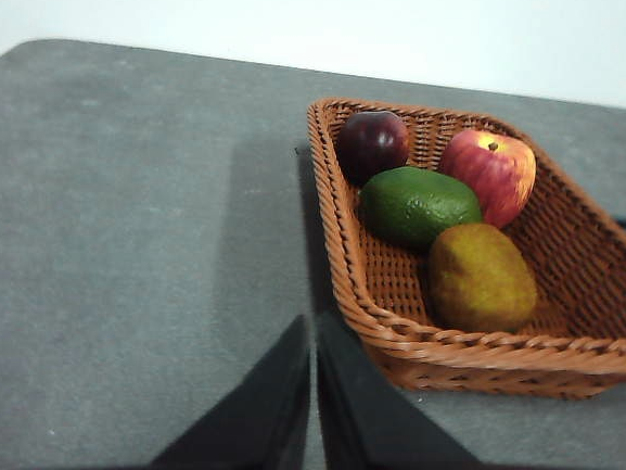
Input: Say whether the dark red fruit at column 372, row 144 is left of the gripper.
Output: No.
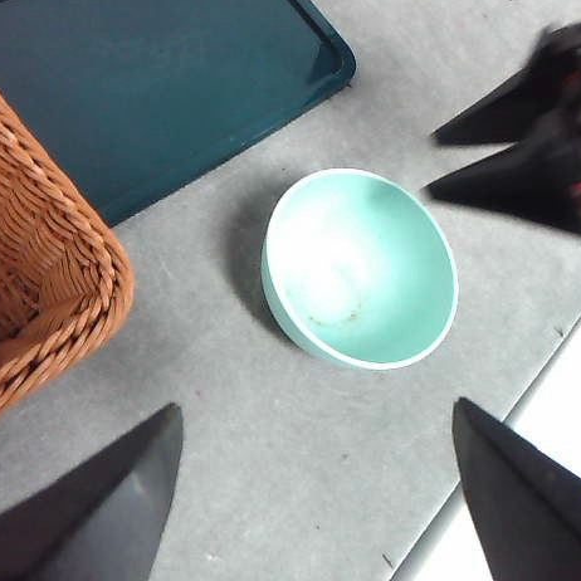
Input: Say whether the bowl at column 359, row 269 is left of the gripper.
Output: No.
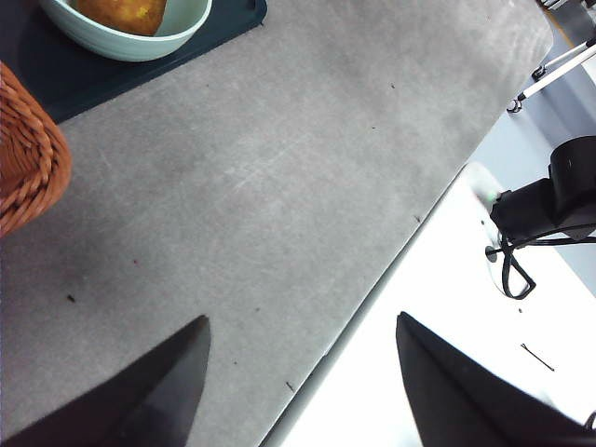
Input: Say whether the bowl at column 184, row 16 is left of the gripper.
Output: Yes.
